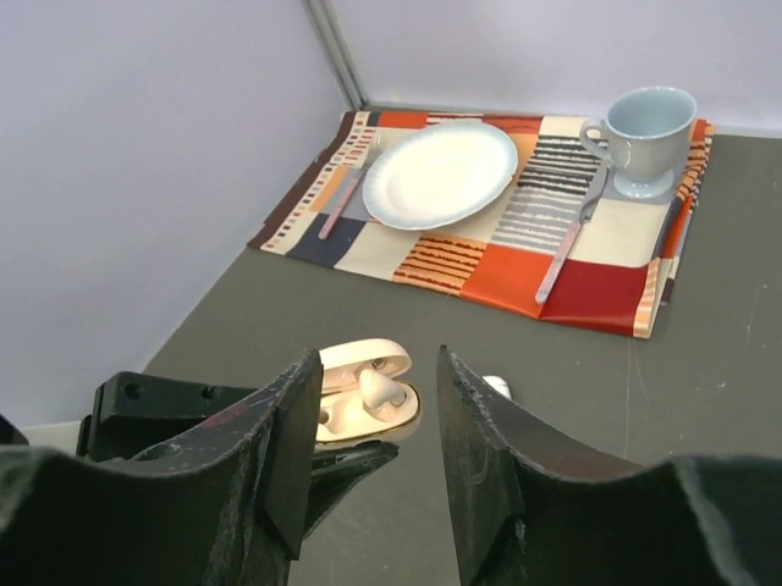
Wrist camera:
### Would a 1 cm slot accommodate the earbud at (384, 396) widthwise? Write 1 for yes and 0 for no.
0

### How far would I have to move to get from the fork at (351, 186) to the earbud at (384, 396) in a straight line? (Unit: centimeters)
about 56.8 cm

